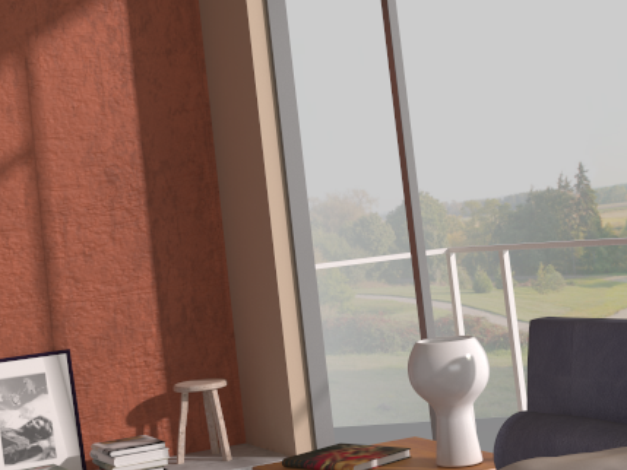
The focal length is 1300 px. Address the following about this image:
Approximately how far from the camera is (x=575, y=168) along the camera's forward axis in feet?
72.0

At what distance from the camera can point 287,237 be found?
18.7 ft

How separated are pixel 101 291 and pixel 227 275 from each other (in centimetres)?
62

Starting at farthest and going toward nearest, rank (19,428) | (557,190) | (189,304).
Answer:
(557,190)
(189,304)
(19,428)

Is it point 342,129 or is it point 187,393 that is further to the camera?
point 342,129

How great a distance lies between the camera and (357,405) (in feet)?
75.5

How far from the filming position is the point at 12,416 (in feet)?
18.6

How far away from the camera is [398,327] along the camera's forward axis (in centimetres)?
2279

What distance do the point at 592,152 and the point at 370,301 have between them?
4572mm

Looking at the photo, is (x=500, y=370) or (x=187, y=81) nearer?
(x=187, y=81)

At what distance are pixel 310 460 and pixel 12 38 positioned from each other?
2.86 m

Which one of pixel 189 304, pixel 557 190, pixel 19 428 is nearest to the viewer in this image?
pixel 19 428

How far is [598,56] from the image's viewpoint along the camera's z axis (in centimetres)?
2179

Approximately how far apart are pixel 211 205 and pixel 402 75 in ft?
5.36

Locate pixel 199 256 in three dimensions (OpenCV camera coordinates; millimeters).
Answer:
(-540, 99, 6127)

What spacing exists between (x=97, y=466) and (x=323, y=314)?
17270mm

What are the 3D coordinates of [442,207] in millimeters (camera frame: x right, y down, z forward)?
(2208, -477, 22528)

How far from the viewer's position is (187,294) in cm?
610

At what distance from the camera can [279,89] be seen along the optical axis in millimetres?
5673

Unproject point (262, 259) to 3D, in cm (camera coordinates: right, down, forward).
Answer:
(-23, 11, 579)

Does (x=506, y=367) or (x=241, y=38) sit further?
(x=506, y=367)

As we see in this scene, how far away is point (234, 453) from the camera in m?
5.94

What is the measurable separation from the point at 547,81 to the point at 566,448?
19597 millimetres
